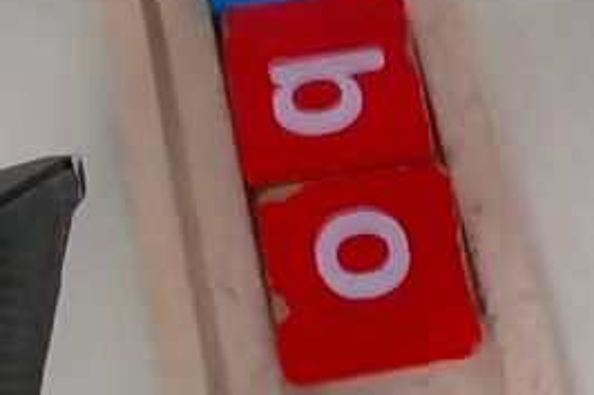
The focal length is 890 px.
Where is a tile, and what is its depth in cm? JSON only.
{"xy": [365, 255], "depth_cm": 13.0}
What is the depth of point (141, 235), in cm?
14.0
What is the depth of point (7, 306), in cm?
8.0
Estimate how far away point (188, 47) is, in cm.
15.0
